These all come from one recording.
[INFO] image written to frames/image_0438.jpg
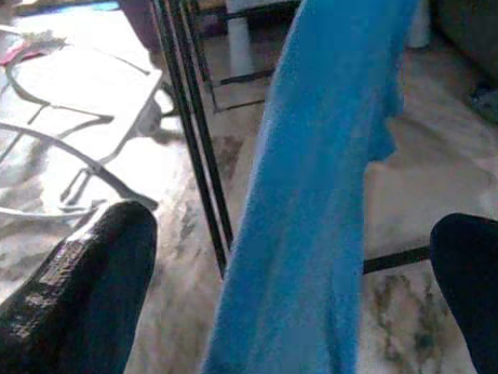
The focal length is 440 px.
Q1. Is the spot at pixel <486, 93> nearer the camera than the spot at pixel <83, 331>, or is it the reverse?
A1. the spot at pixel <83, 331>

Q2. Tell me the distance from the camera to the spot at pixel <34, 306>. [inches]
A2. 2.4 inches

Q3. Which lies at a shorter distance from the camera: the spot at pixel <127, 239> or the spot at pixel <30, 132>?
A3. the spot at pixel <127, 239>

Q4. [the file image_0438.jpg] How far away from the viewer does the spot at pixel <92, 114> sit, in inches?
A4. 49.9 inches

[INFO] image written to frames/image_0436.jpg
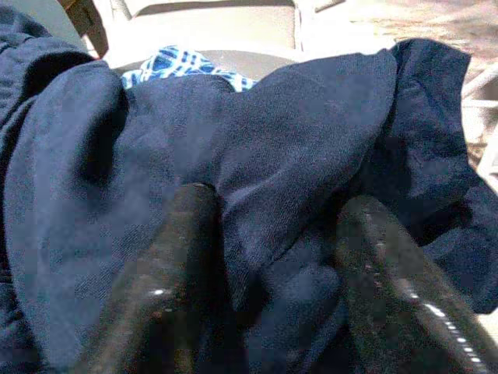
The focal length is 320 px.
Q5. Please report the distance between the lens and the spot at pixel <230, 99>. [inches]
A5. 4.2 inches

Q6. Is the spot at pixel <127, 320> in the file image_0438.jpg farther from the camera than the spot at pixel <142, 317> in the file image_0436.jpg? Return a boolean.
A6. true

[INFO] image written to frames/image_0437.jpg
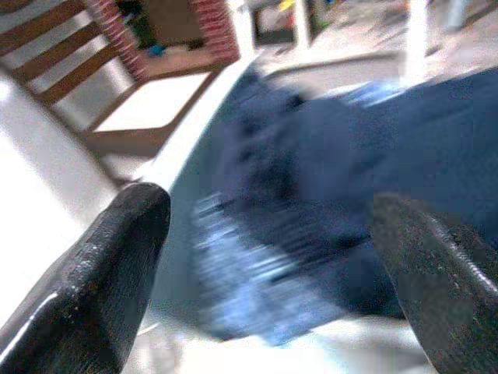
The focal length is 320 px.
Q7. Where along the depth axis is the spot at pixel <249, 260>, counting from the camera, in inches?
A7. 9.2 inches

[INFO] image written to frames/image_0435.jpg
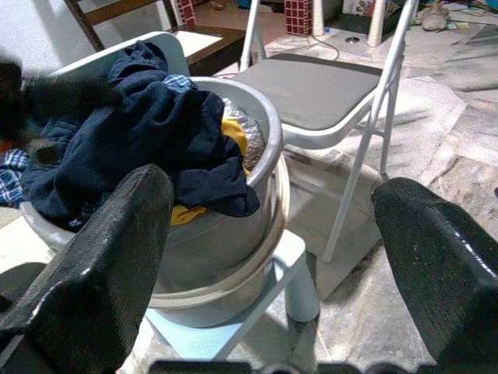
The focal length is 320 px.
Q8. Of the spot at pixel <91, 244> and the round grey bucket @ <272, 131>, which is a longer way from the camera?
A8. the round grey bucket @ <272, 131>

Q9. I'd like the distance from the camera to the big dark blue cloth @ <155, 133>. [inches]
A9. 10.8 inches

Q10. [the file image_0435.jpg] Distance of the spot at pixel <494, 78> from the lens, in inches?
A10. 53.2 inches

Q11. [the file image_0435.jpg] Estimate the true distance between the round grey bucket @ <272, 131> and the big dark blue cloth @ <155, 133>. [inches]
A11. 5.9 inches

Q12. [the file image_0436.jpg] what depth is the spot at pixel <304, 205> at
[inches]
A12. 3.5 inches

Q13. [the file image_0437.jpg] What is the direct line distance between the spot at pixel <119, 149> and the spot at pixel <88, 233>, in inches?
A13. 34.0 inches

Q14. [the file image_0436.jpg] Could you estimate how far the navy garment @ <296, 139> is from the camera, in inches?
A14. 3.7 inches

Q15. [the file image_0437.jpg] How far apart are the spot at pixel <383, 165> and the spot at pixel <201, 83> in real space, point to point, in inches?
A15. 31.8 inches

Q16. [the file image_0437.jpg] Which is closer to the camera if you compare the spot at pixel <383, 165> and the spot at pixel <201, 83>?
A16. the spot at pixel <383, 165>

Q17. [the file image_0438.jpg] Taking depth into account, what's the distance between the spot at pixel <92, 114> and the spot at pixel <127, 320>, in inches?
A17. 50.3 inches

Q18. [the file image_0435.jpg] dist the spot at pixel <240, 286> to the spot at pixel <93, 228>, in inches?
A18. 13.6 inches

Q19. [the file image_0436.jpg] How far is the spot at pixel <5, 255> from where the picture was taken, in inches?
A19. 5.7 inches

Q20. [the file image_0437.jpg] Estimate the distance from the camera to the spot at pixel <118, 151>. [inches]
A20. 34.0 inches

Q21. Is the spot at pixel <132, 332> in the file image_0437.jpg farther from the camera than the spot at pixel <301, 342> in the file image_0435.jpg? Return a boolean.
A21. false

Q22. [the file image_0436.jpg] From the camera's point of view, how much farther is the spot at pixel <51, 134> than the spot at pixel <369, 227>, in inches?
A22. 2.3 inches

